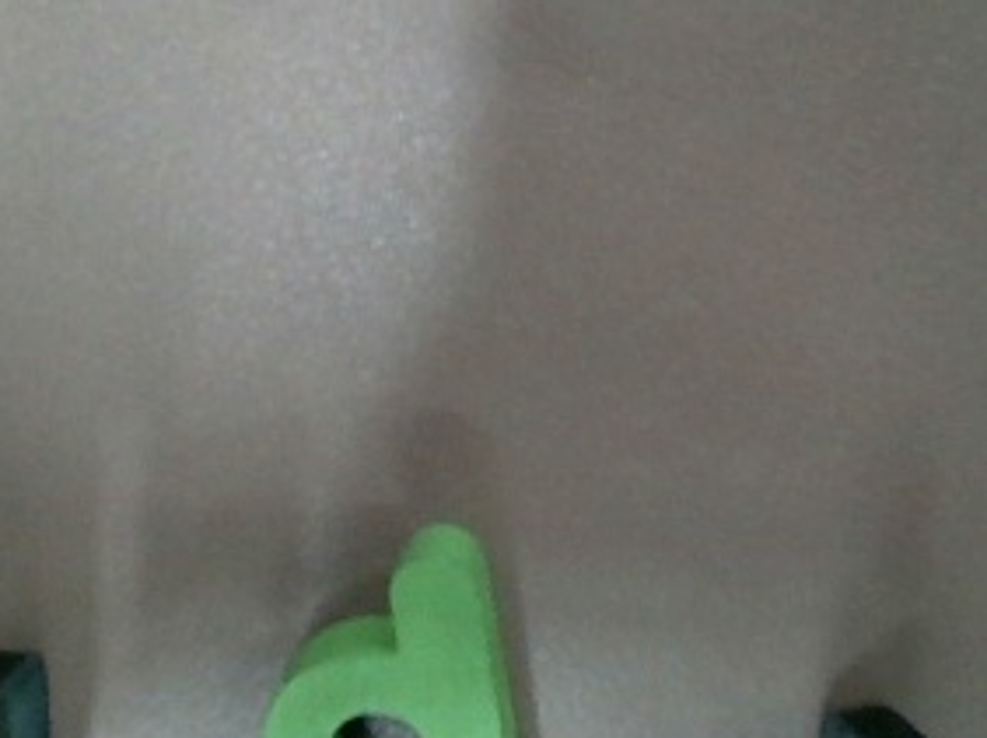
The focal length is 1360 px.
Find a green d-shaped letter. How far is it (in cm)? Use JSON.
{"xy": [428, 669], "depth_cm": 12.7}
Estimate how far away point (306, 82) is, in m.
0.126
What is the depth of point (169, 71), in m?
0.127
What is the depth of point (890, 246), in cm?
12.2
